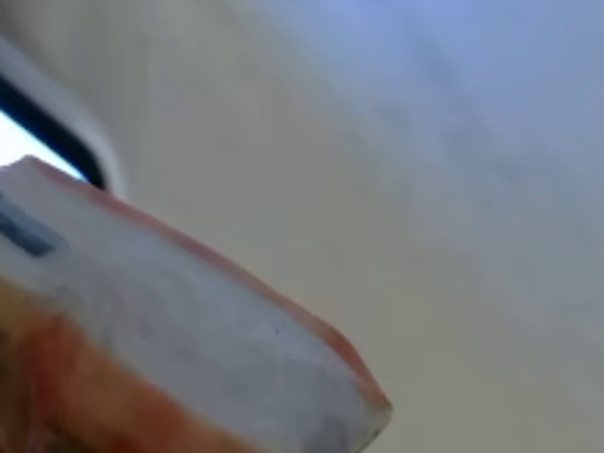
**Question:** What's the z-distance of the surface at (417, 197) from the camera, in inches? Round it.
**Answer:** around 10 in

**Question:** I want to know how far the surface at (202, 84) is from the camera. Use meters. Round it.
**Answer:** around 0.22 m

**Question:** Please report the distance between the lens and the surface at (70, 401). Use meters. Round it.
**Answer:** around 0.07 m

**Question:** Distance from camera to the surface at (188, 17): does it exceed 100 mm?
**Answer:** yes

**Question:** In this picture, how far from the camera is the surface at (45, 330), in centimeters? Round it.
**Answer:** around 7 cm

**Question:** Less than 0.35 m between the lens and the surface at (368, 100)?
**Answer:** yes

